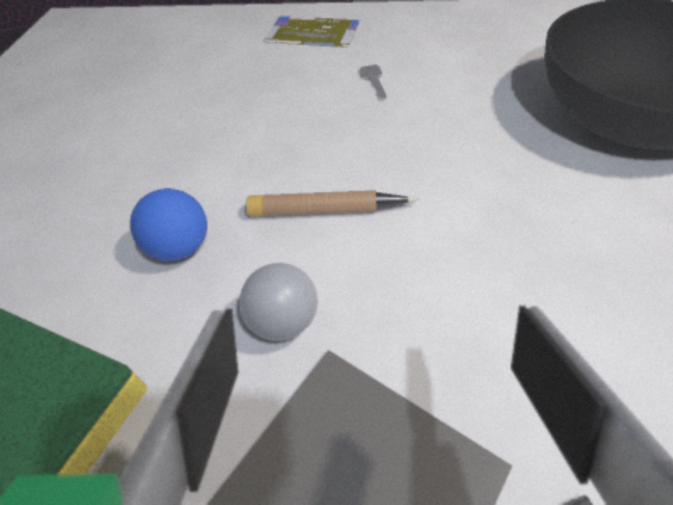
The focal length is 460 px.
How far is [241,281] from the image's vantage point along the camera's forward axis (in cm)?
27.2

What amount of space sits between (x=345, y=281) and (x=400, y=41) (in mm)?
278

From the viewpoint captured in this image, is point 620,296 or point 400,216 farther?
point 400,216

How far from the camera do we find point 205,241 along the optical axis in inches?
11.53

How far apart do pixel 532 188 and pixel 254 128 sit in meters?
0.211

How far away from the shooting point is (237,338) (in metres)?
0.248

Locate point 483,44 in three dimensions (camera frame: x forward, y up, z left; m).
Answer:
(0.420, 0.191, -0.135)

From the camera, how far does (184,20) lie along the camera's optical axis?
49.1cm

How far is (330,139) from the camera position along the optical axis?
1.143 feet

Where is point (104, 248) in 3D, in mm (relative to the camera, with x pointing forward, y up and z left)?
(295, 2, 147)

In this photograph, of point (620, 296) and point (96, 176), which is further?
point (96, 176)

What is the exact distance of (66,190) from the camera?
334mm

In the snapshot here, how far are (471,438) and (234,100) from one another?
12.47 inches

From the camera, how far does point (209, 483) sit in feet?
0.669

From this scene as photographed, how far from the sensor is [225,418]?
8.71 inches

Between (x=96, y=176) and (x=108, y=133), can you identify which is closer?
(x=96, y=176)

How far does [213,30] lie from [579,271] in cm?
41.4
